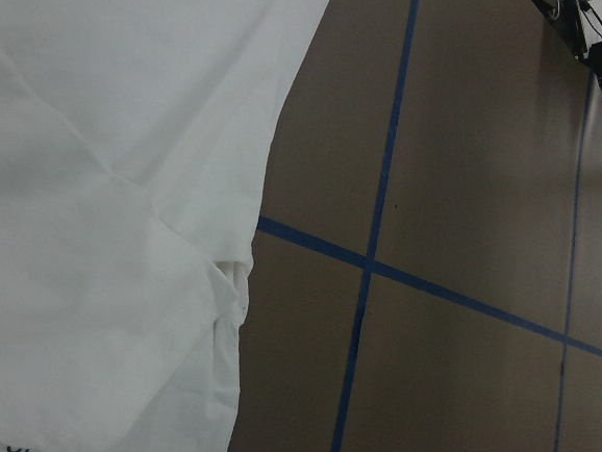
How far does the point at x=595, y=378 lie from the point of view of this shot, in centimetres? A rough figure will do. Estimated at 76 cm.
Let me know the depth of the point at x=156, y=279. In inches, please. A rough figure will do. 11 in or so.
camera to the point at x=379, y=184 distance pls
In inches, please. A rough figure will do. It's 17 in away.
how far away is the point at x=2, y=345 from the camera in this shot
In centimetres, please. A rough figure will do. Looks like 22 cm.
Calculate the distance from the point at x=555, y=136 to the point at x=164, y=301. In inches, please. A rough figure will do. I'd say 24 in.
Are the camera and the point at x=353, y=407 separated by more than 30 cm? Yes.
